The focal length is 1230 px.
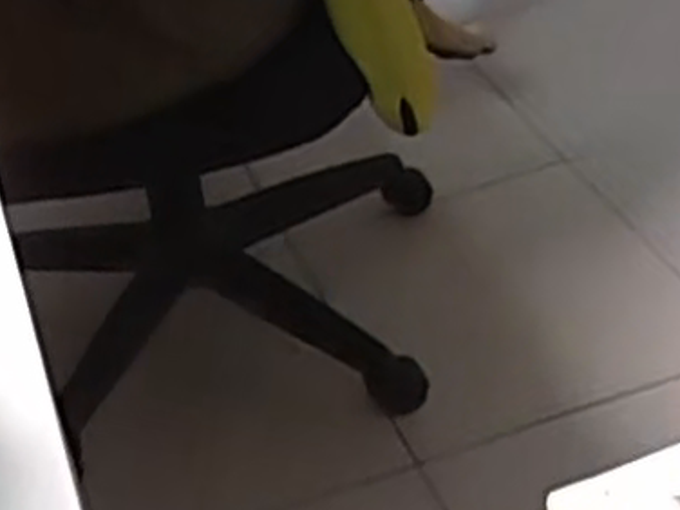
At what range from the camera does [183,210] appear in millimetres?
1524

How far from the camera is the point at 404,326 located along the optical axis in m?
1.404

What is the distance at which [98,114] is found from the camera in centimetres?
111.4

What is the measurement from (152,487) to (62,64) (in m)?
0.469

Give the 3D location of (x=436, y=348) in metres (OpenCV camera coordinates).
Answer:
(0.104, 0.102, 1.397)

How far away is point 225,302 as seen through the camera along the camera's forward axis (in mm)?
1373

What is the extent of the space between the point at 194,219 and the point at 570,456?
1.702 feet

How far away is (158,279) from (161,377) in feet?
0.656

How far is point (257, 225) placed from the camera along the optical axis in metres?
1.551

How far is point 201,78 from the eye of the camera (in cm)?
110.9

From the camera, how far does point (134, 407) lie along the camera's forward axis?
51.84 inches

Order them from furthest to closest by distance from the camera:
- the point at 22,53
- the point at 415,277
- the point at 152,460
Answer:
the point at 415,277 → the point at 152,460 → the point at 22,53

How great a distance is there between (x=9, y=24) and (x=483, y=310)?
2.127 ft

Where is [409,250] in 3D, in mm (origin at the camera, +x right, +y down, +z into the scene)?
(79, -6, 1471)

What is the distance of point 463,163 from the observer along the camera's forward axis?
5.693 ft

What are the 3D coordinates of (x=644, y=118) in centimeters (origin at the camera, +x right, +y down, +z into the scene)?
(44.4, -20.4, 188.2)

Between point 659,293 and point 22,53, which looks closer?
point 22,53

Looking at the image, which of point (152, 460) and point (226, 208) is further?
point (226, 208)

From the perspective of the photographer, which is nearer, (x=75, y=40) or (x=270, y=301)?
(x=75, y=40)

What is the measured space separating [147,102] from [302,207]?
0.474 m

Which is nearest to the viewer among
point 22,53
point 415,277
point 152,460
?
point 22,53

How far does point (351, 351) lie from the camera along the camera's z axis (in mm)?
1382

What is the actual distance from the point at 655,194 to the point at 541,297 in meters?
0.245
